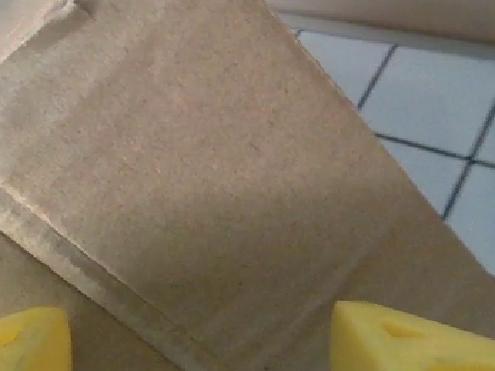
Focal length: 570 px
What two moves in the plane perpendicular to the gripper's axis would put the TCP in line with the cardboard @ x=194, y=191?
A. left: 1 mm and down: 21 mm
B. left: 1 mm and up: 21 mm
B

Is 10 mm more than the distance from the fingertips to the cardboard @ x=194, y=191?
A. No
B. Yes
A

